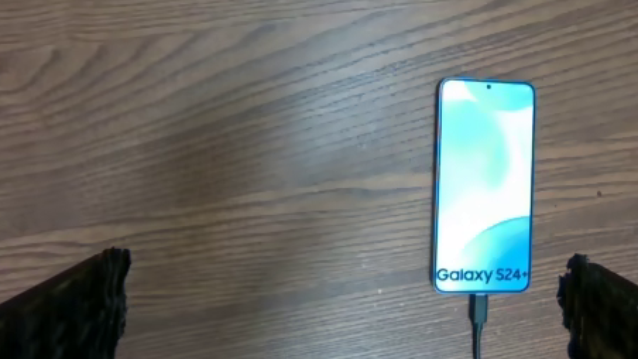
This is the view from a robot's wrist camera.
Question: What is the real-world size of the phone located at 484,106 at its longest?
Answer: roughly 156 mm

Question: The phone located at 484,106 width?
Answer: roughly 75 mm

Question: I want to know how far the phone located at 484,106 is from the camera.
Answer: roughly 339 mm

